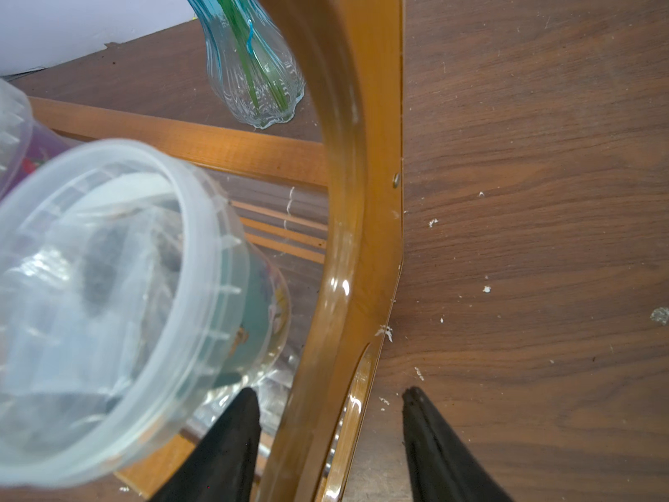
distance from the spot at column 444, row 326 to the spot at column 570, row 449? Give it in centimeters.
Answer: 10.9cm
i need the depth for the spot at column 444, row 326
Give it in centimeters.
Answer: 24.2cm
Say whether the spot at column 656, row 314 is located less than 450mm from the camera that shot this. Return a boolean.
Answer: True
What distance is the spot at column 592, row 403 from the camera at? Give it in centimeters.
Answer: 21.0cm
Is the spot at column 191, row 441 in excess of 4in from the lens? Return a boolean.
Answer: True
